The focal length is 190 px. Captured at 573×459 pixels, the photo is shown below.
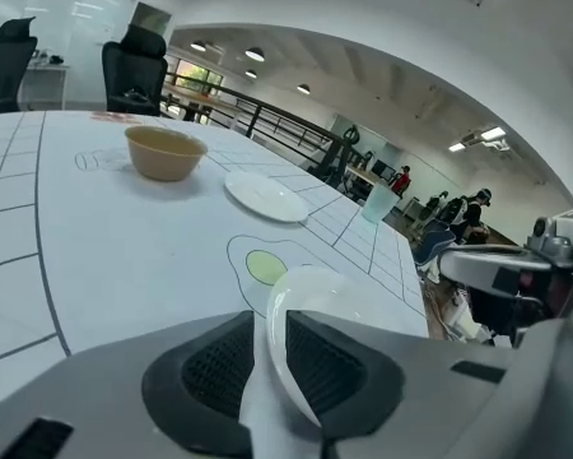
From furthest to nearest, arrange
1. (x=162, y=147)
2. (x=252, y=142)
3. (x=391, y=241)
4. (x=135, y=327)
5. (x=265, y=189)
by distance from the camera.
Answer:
(x=252, y=142), (x=391, y=241), (x=265, y=189), (x=162, y=147), (x=135, y=327)

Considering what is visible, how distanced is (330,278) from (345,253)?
94 mm

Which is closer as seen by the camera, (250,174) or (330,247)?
(330,247)

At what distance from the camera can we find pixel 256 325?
13.7 centimetres

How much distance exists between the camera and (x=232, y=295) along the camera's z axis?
0.489 feet

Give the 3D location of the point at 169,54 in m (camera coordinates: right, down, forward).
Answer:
(-3.332, -5.140, 3.748)

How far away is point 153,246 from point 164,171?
11.7 centimetres

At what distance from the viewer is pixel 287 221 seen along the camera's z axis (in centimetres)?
28.8

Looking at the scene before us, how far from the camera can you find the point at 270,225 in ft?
0.873

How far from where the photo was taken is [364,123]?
4.260m

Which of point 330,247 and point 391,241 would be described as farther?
point 391,241

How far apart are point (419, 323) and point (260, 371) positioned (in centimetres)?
24.5

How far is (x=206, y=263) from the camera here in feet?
0.528

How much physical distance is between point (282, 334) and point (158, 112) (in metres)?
1.580

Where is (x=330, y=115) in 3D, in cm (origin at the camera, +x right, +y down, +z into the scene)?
(114.5, -283.9, 433.6)

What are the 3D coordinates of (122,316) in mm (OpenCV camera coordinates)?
(-101, 57, 91)

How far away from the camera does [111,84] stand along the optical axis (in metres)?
0.655

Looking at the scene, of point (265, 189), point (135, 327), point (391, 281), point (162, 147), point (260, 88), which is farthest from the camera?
point (260, 88)

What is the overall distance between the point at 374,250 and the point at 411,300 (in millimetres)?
121

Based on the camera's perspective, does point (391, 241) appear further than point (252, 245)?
Yes

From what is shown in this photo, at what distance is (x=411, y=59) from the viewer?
2500mm

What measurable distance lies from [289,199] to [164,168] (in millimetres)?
227

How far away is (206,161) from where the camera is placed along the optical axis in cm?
34.9
